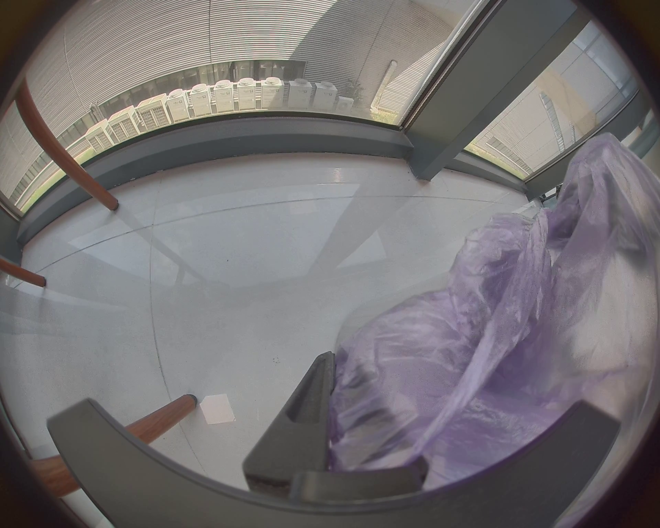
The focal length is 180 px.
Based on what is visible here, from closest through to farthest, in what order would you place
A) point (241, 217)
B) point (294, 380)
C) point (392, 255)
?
point (294, 380), point (241, 217), point (392, 255)

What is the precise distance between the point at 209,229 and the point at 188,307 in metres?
0.137

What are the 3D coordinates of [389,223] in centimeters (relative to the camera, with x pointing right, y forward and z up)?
(13.1, 38.2, 9.0)

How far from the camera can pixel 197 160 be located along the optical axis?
295 millimetres

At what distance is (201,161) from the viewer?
306 mm

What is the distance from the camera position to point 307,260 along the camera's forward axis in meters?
0.310

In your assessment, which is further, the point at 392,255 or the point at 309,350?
the point at 392,255

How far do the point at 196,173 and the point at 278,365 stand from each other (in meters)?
0.405

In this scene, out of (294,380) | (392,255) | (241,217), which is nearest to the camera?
(294,380)

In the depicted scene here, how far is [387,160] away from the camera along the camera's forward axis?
0.450m

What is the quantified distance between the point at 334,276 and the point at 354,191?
202mm

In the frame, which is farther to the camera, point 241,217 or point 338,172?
point 338,172

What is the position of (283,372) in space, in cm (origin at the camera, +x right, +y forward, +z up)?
(-7.3, 24.8, -16.7)

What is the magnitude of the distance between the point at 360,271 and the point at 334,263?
51 millimetres

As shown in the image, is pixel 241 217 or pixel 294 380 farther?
pixel 241 217

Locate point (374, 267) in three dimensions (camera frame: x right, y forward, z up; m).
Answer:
(0.086, 0.341, -0.005)

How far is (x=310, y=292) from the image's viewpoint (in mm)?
296

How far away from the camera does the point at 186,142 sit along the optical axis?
25.6 centimetres

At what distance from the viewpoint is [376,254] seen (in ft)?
1.149

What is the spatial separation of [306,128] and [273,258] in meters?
0.298

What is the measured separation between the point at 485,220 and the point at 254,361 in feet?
2.697

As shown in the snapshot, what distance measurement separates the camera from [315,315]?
0.941ft

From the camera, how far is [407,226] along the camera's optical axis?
1.298 ft
